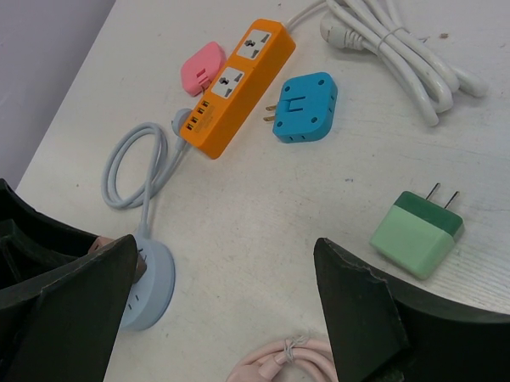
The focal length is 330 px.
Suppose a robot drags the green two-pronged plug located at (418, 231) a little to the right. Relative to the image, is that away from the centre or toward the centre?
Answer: Away from the centre
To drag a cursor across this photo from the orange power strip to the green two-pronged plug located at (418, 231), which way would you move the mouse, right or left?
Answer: Right
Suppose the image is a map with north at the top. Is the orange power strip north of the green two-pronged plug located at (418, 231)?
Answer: Yes
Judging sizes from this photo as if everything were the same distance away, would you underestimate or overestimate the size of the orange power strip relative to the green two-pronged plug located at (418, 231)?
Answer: Underestimate
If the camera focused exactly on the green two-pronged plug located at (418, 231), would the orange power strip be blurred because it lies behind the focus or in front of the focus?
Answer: Behind the focus
